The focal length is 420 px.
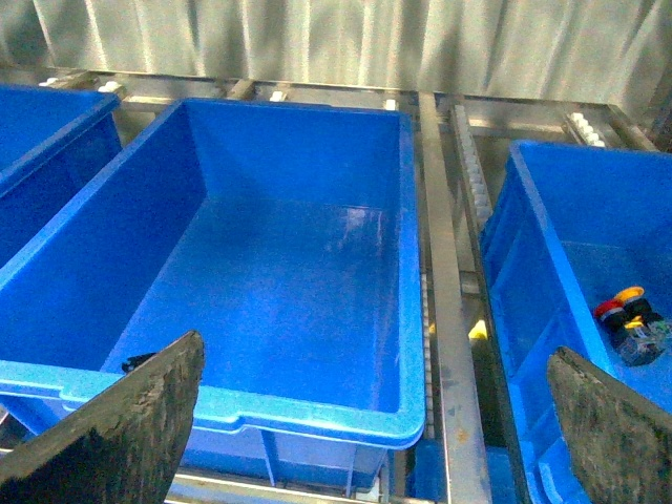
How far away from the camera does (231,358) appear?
486mm

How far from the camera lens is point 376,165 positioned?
686mm

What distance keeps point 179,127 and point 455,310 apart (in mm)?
478

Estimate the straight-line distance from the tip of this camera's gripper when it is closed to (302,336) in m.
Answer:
0.42

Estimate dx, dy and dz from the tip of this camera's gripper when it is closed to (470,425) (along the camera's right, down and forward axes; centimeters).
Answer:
(11.4, 13.0, 27.5)

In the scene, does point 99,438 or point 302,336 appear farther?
point 302,336

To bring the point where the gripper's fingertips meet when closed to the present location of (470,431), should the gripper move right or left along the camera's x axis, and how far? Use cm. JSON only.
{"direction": "right", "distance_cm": 11.2}

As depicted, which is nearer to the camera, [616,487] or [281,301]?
[616,487]

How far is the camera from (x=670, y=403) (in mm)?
464

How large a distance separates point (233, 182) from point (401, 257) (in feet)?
1.36

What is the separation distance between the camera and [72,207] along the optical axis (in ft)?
1.36

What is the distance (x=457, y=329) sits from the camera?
46.7 cm

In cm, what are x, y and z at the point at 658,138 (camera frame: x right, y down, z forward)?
(73.3, -27.3, 94.0)

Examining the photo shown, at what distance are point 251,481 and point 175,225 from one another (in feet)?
1.30

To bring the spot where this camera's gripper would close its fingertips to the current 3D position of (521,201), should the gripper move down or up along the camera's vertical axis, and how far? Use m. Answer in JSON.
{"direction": "up", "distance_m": 0.091}

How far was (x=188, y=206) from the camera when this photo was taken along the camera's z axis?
0.67m

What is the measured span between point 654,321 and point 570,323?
0.799 feet

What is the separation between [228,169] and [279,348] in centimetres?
35.3

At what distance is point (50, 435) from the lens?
2.57 inches

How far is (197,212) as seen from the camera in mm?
708

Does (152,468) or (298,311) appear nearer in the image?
(152,468)

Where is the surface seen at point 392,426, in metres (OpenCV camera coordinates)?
(0.035, 0.104, 0.258)

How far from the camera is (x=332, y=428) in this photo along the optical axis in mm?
256

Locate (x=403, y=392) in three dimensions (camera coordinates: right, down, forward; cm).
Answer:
(4.6, 9.0, 28.2)
